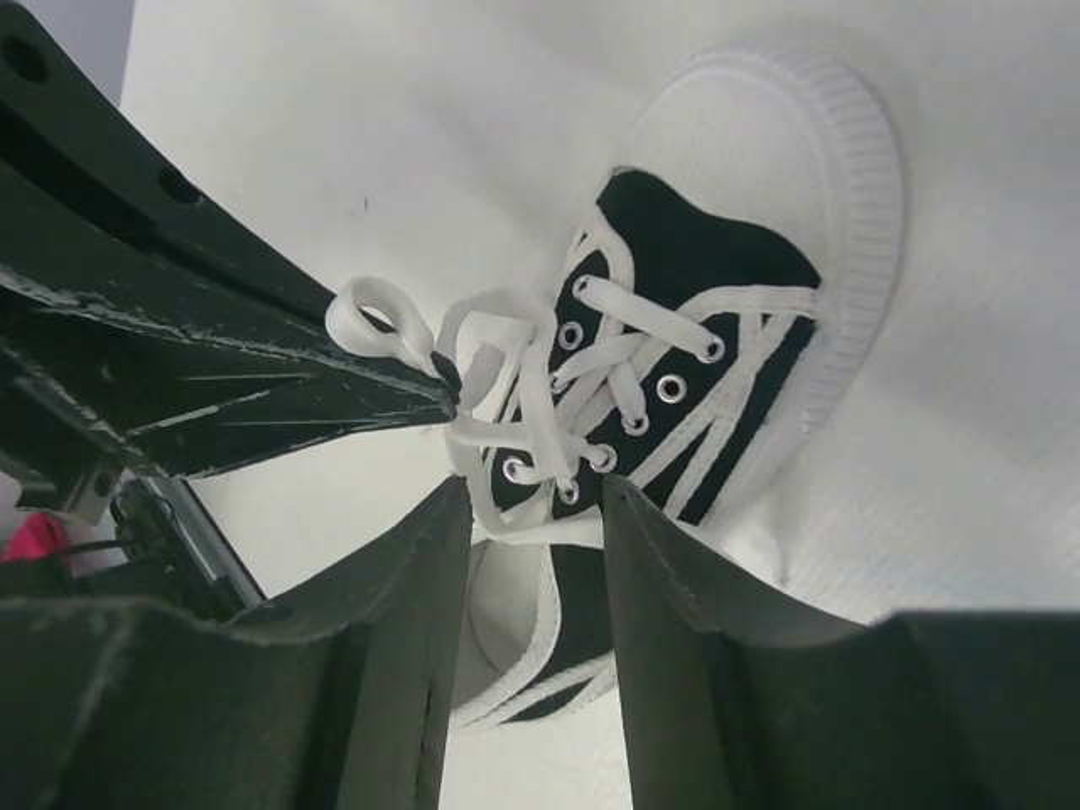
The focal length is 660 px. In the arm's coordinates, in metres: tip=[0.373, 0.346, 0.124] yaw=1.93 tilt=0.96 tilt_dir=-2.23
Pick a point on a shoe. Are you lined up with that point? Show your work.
Shoe: pixel (706, 321)
Where the gripper would land if it went straight down: (650, 456)
Gap right in the picture: about 0.013 m
Gap up in the picture: about 0.039 m
Picture right, in the arm's axes = (cos(yaw), sin(yaw)) = (cos(1.93), sin(1.93)) = (-0.352, 0.936)
Picture up, in the arm's axes = (-sin(yaw), cos(yaw)) = (-0.936, -0.352)
Move = gap right * picture right + gap up * picture up = 0.013 * (-0.352, 0.936) + 0.039 * (-0.936, -0.352) = (-0.041, -0.002) m
New position = tip + move = (0.373, 0.346) + (-0.041, -0.002) = (0.332, 0.344) m
Length of the move = sqrt((-0.041)^2 + (-0.002)^2) = 0.041 m
Lined up (within 0.02 m)? 0.041 >= 0.02, so no
